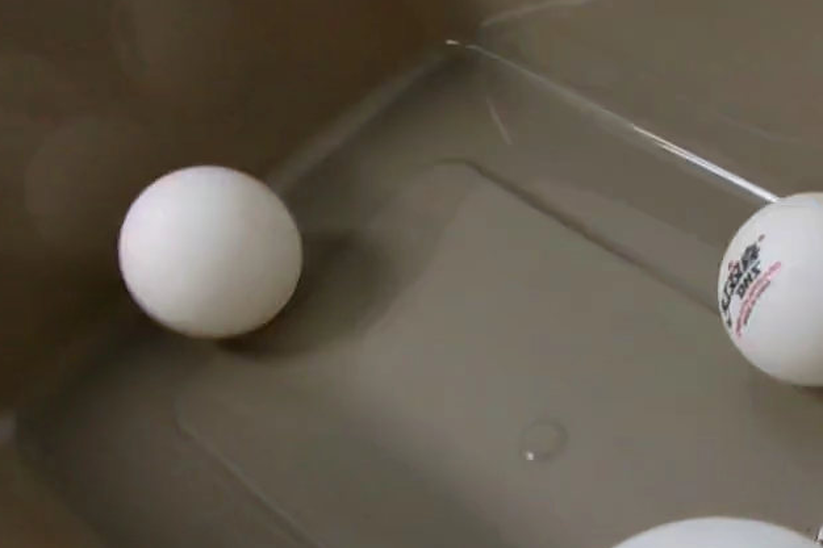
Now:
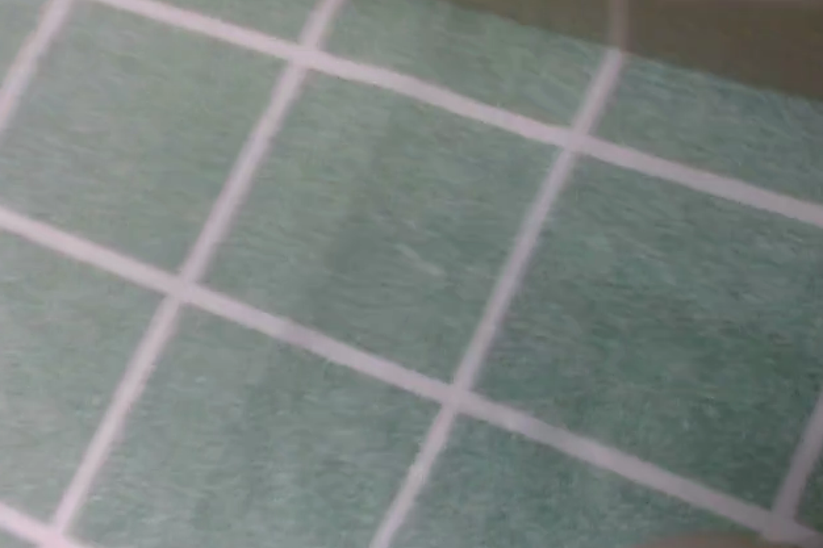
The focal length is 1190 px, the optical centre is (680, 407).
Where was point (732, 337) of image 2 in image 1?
out of view
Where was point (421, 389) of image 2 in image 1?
out of view
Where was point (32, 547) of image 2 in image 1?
out of view
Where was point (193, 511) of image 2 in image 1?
out of view
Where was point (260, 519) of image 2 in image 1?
out of view
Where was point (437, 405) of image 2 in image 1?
out of view
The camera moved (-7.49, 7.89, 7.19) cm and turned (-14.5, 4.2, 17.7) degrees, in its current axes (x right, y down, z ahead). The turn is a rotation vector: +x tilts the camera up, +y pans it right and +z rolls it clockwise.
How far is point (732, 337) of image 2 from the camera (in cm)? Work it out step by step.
Match in image 1: out of view, so can't triangulate
Depth by eye ≈ 16.1 cm
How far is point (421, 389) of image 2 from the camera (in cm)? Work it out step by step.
Match in image 1: out of view, so can't triangulate
Depth by eye ≈ 16.9 cm
